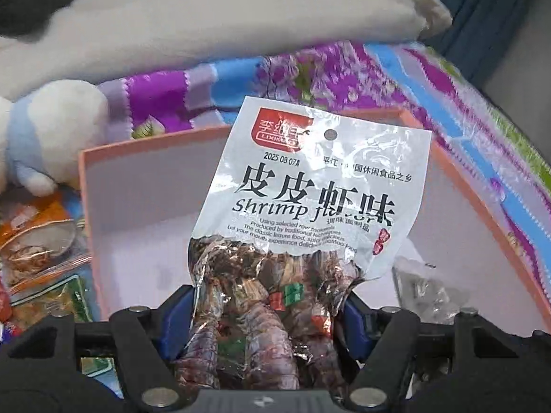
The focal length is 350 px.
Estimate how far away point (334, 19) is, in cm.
59.3
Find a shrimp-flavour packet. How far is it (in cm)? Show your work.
Position in the image: (312, 204)
Edge pixels: (192, 235), (384, 273)
Apparent span = √((384 − 192)² + (273 − 235)²) = 196 px
Actual span ≈ 8.6 cm
Depth = focal length × actual span / apparent span = 350 × 8.6 / 196 = 15.4 cm
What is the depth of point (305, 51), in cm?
52.8
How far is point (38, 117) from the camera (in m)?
0.27
